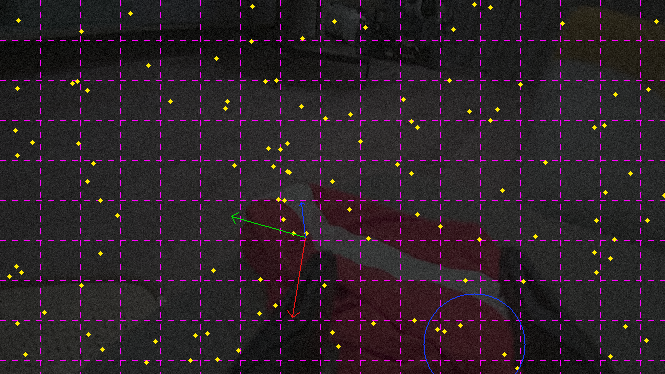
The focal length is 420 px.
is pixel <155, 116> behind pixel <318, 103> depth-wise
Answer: No
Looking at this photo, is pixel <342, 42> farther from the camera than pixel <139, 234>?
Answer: Yes
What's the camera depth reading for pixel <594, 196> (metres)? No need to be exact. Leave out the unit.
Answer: 0.6
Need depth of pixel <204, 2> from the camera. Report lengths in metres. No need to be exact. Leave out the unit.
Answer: 2.3
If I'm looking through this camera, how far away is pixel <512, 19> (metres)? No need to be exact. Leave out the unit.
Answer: 3.3
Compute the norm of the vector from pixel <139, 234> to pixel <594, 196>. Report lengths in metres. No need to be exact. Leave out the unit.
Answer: 0.9
